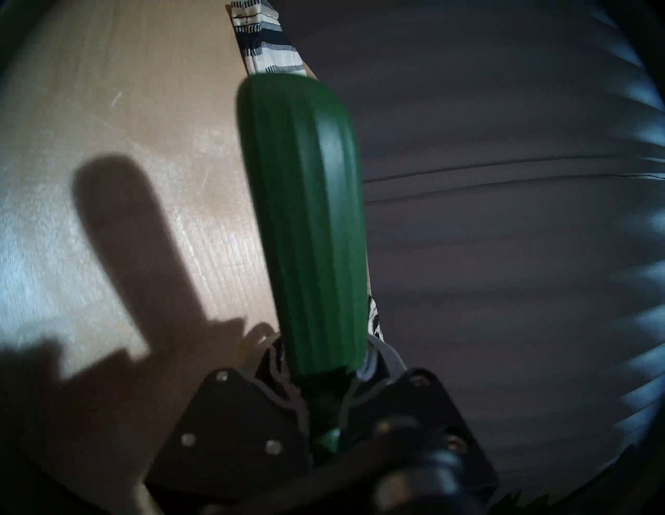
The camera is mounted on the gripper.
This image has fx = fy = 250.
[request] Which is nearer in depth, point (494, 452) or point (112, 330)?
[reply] point (112, 330)
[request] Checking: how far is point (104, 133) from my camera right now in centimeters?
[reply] 7.2
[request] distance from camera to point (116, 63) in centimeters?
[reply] 7.1
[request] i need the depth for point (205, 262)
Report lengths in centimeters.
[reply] 11.5
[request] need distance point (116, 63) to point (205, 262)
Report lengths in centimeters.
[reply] 9.0
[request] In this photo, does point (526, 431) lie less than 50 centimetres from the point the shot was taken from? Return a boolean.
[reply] false
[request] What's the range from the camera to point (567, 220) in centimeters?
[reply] 82.5
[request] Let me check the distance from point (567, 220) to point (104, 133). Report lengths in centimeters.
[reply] 125.0
